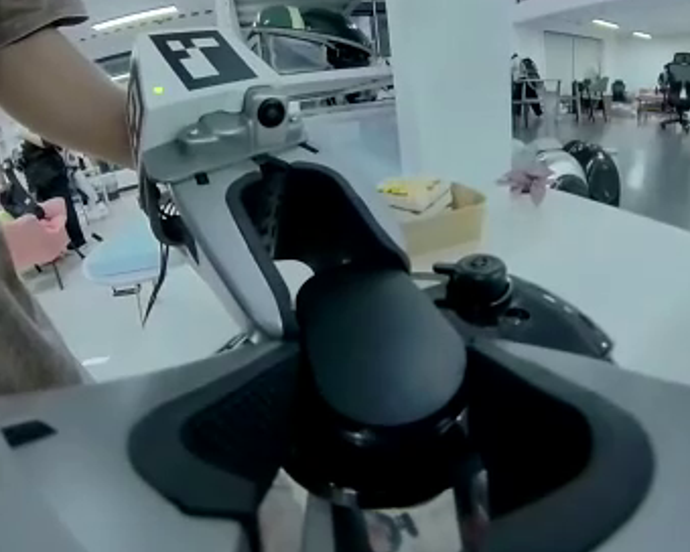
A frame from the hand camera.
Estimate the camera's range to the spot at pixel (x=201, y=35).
0.144m
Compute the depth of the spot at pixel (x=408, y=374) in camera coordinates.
0.095m
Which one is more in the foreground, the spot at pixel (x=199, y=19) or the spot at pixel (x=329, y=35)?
The spot at pixel (x=329, y=35)
